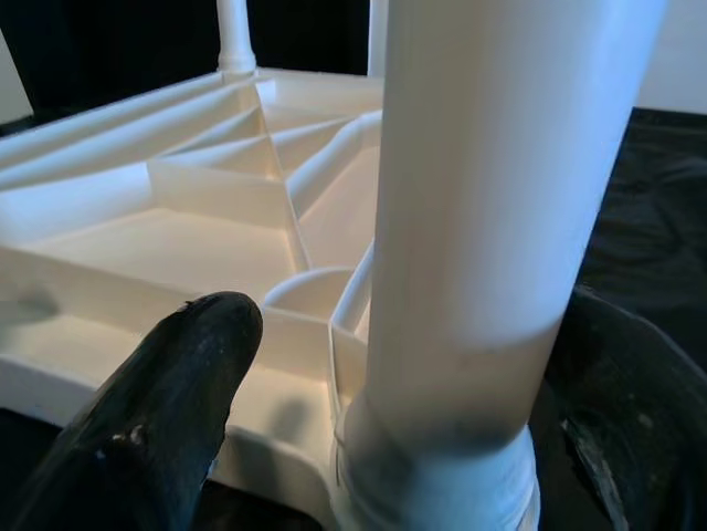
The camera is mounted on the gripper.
Which one is more in the foreground, pixel (243, 66) or pixel (413, 289)?
Answer:
pixel (413, 289)
what is distance of pixel (581, 372) to the camera
Answer:
76 mm
the depth at pixel (413, 305)?
Answer:
76 mm
Give me the range from the camera to pixel (212, 301).
Answer:
88 mm
